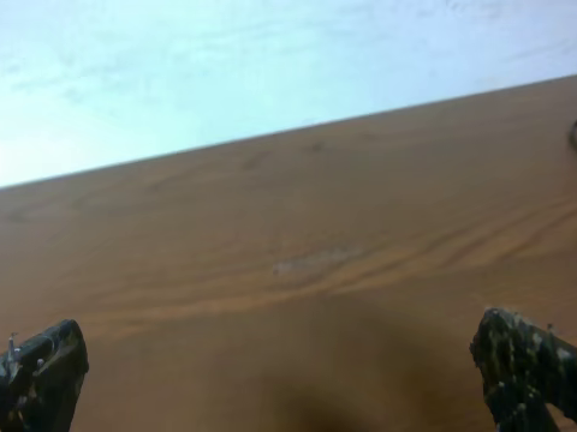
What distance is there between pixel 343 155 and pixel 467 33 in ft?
0.86

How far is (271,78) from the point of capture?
1.831 ft

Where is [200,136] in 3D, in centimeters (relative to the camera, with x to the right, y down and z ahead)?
(-13.5, -12.2, 58.8)

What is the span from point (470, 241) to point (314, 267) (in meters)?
0.14

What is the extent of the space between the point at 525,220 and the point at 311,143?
0.946 feet

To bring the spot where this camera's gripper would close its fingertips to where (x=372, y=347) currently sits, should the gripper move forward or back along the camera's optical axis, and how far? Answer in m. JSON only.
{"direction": "forward", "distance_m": 0.180}

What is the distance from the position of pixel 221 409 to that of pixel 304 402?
5.4cm

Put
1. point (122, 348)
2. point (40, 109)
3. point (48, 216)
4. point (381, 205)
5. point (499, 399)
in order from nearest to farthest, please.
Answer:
point (499, 399) → point (122, 348) → point (381, 205) → point (48, 216) → point (40, 109)

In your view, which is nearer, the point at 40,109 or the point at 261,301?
the point at 261,301

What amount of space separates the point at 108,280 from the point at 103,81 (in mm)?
305

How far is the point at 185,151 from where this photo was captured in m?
0.60

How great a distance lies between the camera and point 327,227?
0.39m

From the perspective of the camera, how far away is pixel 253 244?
1.272 feet

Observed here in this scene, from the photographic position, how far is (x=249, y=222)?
1.381 ft

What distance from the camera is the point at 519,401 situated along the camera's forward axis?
0.281ft

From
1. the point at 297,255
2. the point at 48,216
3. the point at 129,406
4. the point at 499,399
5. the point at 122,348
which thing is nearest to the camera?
the point at 499,399

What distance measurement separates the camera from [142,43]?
0.51 meters

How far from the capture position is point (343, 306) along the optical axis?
30.7 cm

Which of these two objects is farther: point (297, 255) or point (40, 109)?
point (40, 109)

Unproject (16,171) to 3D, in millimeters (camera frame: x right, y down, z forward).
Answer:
(-421, -70, 578)

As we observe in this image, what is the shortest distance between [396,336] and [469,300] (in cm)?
6.5

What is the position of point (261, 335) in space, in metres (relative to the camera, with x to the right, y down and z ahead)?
(-0.021, 0.091, 0.295)

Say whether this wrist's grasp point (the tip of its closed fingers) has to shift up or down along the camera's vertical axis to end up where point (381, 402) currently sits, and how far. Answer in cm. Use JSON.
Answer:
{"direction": "down", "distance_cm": 8.0}

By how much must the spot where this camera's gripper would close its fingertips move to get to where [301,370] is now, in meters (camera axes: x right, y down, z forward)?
(0.013, 0.071, 0.172)

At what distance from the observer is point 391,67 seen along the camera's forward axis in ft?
1.89

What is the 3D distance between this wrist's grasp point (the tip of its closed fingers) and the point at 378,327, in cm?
21.0

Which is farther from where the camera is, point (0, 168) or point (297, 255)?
point (0, 168)
